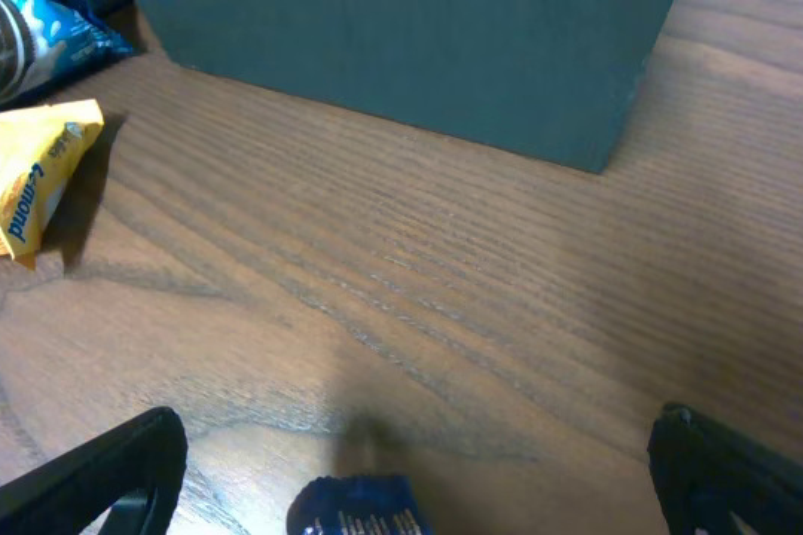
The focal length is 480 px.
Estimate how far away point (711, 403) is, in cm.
14.4
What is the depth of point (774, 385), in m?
0.145
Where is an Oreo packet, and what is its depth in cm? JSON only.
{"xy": [20, 43], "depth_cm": 20.1}
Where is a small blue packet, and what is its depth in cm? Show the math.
Position in the image: (363, 504)
Opposite edges: (292, 505), (415, 505)
Apparent size = 415 - 292 = 123 px
Actual size ≈ 3.1 cm
Depth = focal length * actual size / apparent size = 480 * 3.1 / 123 = 12.1 cm
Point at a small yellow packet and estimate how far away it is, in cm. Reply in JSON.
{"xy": [12, 150], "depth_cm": 17.6}
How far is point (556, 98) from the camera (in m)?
0.154
